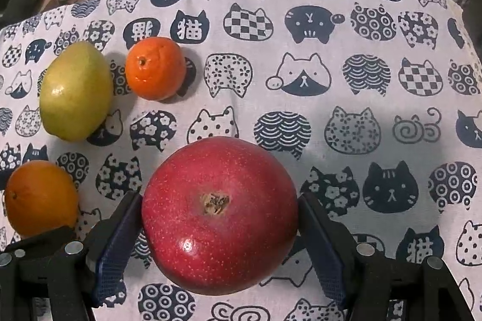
1. For my lab report, what is the width of the mandarin at <156, 68> in inches? Roughly is fine.
2 in
2. Estimate the camera's range to the orange at <42, 197>. (Unit: inches) Roughly is fine.
6 in
3. What is the depth value of the red apple at <220, 216> in inches? Roughly is fine.
3 in
